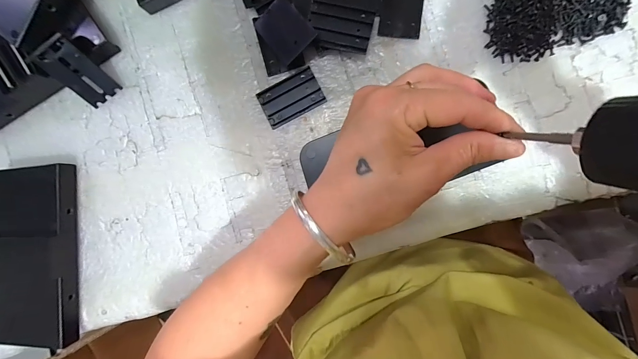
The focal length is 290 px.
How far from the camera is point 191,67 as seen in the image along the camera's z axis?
0.268 meters

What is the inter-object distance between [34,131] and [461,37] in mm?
408

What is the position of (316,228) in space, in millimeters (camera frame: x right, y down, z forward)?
(-2, 28, 166)

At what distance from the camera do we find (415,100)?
0.138m

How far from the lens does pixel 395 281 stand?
29.8 centimetres

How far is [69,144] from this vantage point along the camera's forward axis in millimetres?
275

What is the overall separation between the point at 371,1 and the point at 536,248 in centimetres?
74.9

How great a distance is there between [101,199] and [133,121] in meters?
0.082

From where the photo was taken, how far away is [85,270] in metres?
0.279

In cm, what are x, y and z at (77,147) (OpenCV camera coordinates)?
(-23.0, -3.0, 27.6)

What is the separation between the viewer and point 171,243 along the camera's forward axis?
0.885 ft

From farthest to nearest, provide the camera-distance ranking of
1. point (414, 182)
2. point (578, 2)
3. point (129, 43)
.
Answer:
point (129, 43)
point (578, 2)
point (414, 182)

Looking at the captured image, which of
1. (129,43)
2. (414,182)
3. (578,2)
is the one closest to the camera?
(414,182)

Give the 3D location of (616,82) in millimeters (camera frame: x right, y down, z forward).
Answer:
(244, -80, 237)

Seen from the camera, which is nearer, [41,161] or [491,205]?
[491,205]

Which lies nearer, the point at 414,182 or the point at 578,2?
the point at 414,182

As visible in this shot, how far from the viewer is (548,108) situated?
9.46 inches

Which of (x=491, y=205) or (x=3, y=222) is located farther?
(x=3, y=222)

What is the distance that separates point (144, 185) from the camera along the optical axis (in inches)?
10.72

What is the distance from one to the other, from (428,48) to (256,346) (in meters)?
0.281

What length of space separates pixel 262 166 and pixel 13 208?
0.254 meters

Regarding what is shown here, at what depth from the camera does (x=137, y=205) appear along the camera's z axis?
10.76 inches

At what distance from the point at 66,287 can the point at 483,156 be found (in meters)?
0.357
